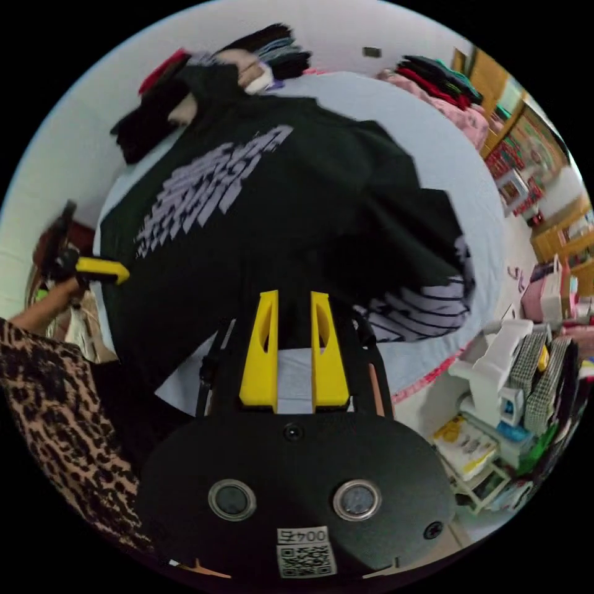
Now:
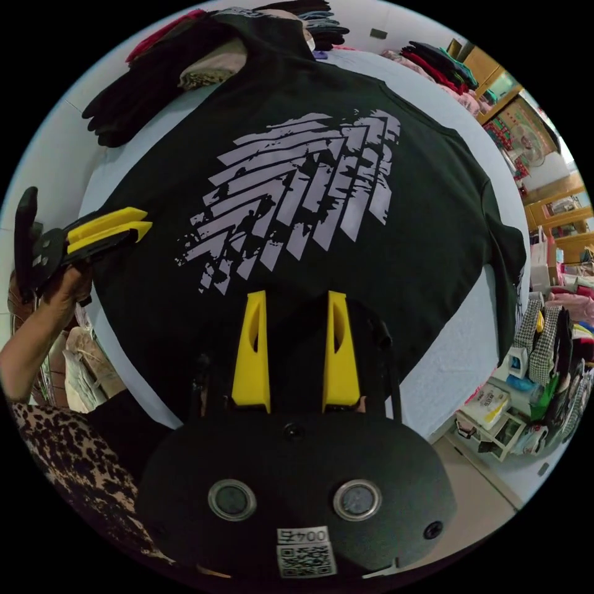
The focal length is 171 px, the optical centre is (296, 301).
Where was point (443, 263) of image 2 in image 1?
[276, 236]
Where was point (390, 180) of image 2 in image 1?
[247, 179]
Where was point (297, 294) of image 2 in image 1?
[167, 257]
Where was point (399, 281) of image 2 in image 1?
[223, 251]
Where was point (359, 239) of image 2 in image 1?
[205, 224]
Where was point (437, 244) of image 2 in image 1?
[272, 220]
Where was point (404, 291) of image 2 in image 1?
[226, 258]
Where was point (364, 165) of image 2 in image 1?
[231, 174]
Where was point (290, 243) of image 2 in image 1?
[173, 229]
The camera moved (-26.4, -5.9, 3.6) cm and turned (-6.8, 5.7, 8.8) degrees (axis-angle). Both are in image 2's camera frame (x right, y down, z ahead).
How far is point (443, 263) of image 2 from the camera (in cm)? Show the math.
Match in image 1: (276, 236)
Lens distortion: too large to triangulate
Depth by eye ~ 17.7 cm
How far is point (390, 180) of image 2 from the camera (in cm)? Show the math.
Match in image 1: (247, 179)
Lens distortion: too large to triangulate
Depth by eye ~ 17.2 cm
